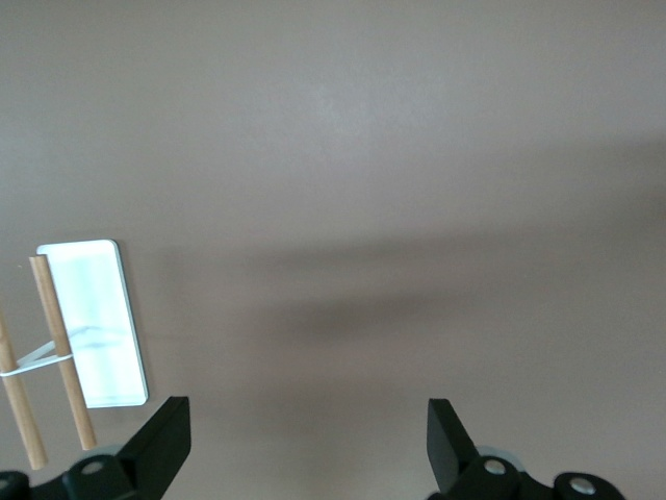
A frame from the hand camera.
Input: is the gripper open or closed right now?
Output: it's open
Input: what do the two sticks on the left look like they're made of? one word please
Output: wood
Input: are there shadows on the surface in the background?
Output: yes, there are soft dark shadows across it.
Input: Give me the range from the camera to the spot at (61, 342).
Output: 0.451 m
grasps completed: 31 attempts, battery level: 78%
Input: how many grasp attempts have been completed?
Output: 31 grasp attempts have been completed.
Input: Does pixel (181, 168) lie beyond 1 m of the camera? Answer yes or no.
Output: no
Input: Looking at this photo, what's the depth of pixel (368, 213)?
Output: 0.508 m
